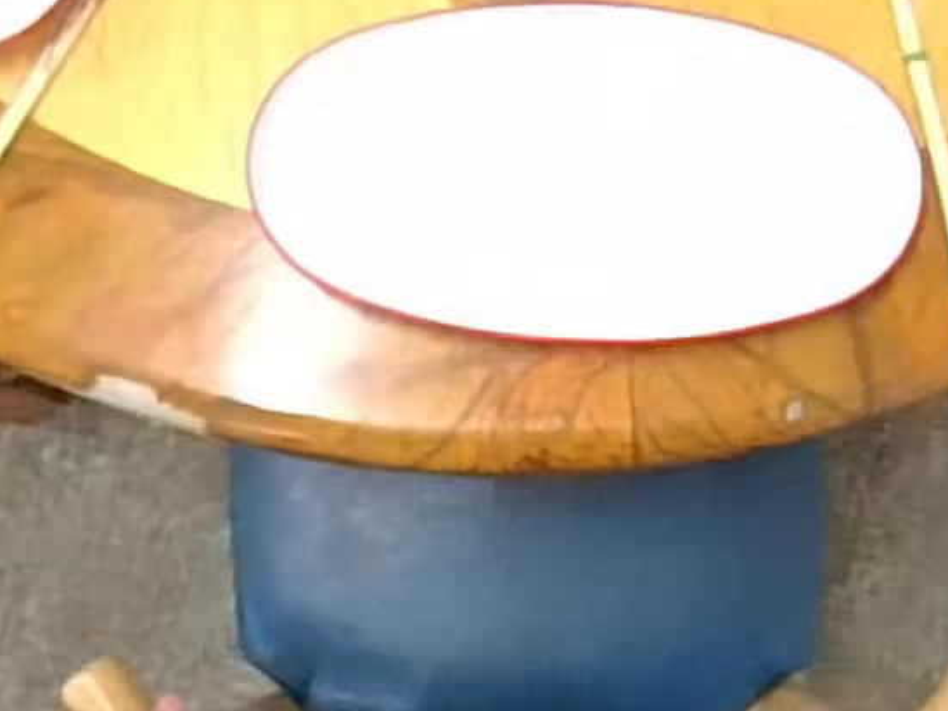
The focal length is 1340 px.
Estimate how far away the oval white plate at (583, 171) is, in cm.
72.2
